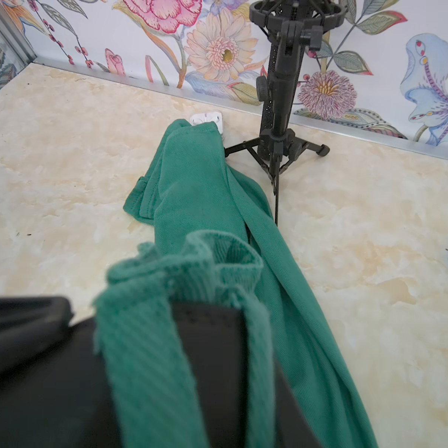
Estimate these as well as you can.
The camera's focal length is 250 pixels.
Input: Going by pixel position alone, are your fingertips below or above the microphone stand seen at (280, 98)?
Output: The fingertips appear below the microphone stand seen at (280, 98) in the photo.
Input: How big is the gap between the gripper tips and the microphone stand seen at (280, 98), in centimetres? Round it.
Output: Distance from the claw tips to the microphone stand seen at (280, 98) is estimated at 23cm.
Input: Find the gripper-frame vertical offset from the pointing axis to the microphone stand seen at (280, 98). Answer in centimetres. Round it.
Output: The up/down move of the end effector in its own frame that lines it up with the microphone stand seen at (280, 98) is 7cm up.
